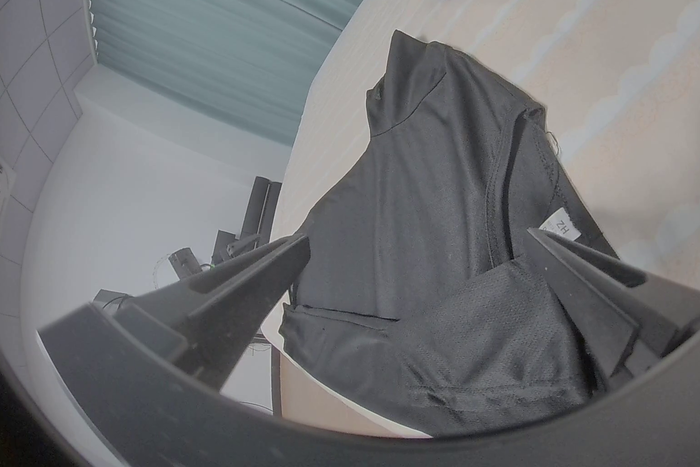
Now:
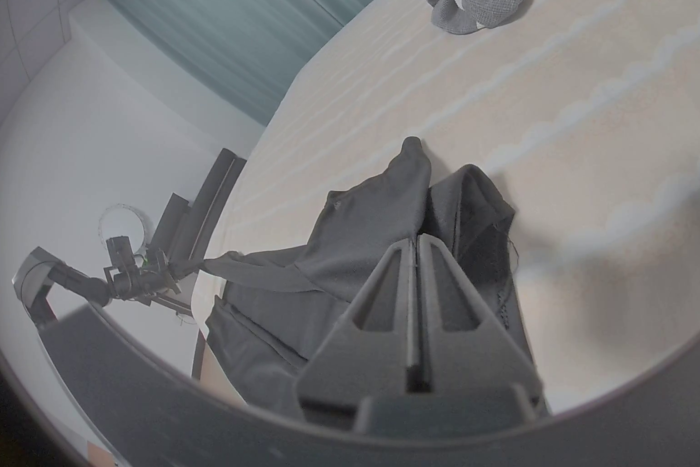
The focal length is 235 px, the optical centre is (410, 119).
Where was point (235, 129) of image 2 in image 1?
[263, 156]
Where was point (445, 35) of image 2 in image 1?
[443, 1]
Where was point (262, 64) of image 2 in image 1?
[275, 88]
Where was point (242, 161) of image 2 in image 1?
[277, 184]
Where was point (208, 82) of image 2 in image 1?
[227, 119]
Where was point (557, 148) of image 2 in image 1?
[561, 51]
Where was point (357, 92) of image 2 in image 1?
[375, 77]
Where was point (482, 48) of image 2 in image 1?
[479, 0]
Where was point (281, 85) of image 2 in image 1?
[297, 103]
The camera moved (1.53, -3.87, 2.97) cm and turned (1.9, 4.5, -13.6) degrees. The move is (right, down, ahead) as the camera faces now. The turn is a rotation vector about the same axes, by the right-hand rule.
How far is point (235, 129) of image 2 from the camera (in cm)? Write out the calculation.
Same point in image 1: (263, 156)
Lens distortion: too large to triangulate
Depth ≈ 211.1 cm
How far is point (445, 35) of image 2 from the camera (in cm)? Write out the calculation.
Same point in image 1: (443, 1)
Lens distortion: too large to triangulate
Depth ≈ 33.5 cm
